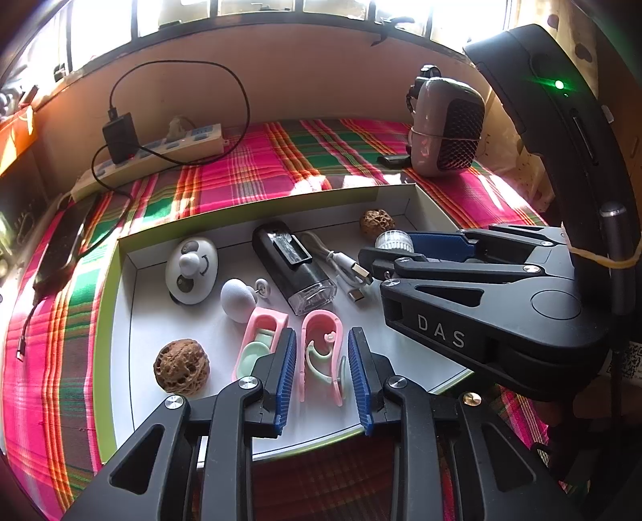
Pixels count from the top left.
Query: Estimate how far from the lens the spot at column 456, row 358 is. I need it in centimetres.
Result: approximately 6.3 cm
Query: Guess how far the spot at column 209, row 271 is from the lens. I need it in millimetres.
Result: approximately 141 mm
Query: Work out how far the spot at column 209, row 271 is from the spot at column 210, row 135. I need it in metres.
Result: approximately 0.241 m
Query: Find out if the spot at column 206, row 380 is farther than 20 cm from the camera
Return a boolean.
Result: false
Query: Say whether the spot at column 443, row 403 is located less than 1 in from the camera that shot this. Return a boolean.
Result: false
